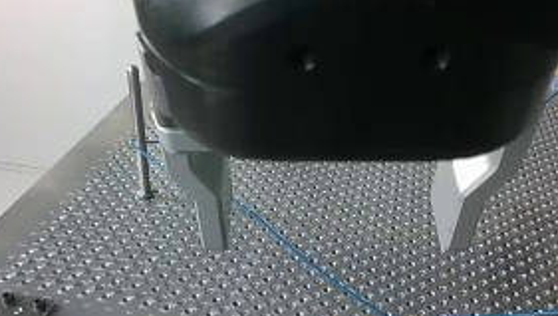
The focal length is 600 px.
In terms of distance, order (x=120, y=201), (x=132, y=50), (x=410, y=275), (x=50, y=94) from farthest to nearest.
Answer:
(x=50, y=94) > (x=132, y=50) > (x=120, y=201) > (x=410, y=275)

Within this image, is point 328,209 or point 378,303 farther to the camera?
point 328,209

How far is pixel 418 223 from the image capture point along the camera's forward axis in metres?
0.678

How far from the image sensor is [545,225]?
68.3cm

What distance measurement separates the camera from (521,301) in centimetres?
57.3

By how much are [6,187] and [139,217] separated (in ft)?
4.618

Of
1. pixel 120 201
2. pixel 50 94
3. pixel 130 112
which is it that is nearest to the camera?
pixel 120 201

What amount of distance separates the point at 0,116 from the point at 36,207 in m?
1.350

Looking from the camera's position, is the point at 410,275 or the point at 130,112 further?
the point at 130,112

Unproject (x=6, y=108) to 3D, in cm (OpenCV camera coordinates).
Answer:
(-81.9, -14.7, 185.9)

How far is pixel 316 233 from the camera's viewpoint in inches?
25.73

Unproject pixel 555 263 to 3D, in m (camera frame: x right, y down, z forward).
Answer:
(0.291, 0.111, 0.626)

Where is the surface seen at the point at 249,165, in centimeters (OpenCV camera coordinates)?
(-3.8, 1.0, 77.3)

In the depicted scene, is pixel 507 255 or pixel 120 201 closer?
pixel 507 255

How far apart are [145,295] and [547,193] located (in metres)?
0.500

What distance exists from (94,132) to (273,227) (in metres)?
0.320

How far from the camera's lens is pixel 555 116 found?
0.941 m

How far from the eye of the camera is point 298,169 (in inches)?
30.27

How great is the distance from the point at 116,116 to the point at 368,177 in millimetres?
374

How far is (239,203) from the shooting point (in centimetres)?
69.8

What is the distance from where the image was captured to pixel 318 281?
58.7 centimetres

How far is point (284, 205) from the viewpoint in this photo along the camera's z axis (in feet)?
2.287

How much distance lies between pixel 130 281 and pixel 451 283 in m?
0.316
